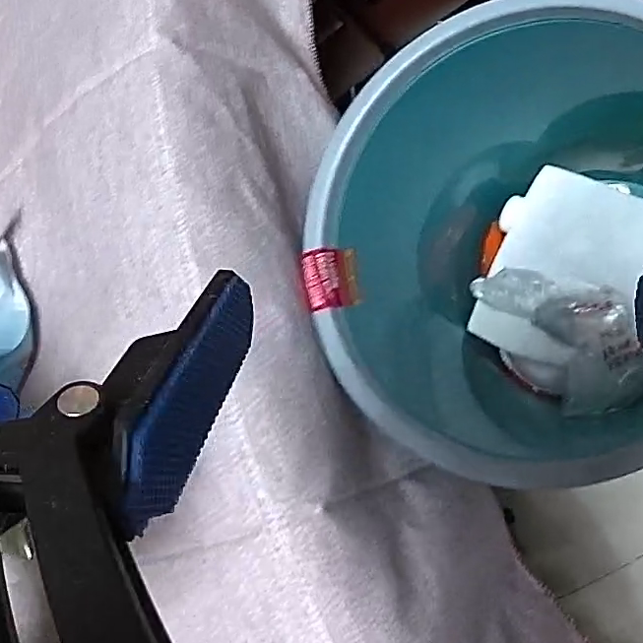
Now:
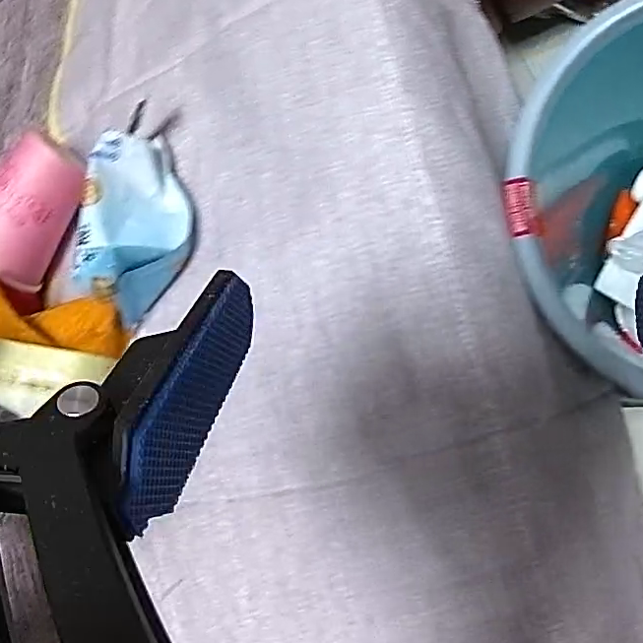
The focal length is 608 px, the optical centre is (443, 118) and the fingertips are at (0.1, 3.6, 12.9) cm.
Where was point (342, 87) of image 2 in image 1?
[127, 182]
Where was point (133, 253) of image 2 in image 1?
out of view
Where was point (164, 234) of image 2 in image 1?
[10, 333]
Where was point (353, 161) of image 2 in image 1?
[136, 258]
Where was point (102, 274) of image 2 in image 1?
out of view
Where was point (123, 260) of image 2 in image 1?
out of view
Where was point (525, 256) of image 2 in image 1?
[325, 331]
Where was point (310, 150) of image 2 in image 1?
[106, 247]
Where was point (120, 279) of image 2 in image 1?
out of view
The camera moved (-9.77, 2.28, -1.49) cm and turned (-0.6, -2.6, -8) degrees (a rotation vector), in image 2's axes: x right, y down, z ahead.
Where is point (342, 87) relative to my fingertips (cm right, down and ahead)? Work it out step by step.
In image 1: (127, 182)
Lens distortion: too large to triangulate
Depth ≈ 29.6 cm
Right of the camera = (x - centre x) · depth / focal length = (342 - 443) · 29.6 / 608 = -4.9 cm
Down from the camera = (y - centre y) · depth / focal length = (87 - 118) · 29.6 / 608 = -1.5 cm
From the fingertips = (right, down, depth) - fingertips = (-4.9, -1.5, 29.6) - (0.1, 3.6, 12.9) = (-5.0, -5.1, 16.7) cm
Would the fingertips close on that exact spot? no
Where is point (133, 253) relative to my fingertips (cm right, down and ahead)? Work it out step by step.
In image 1: out of view, so can't triangulate
Depth ≈ 25.3 cm
Right of the camera ≈ -14.5 cm
Down from the camera ≈ 6.3 cm
From the fingertips = (right, down, depth) - fingertips = (-14.5, 6.3, 25.3) - (0.1, 3.6, 12.9) = (-14.6, 2.7, 12.4) cm
Would the fingertips close on that exact spot? no
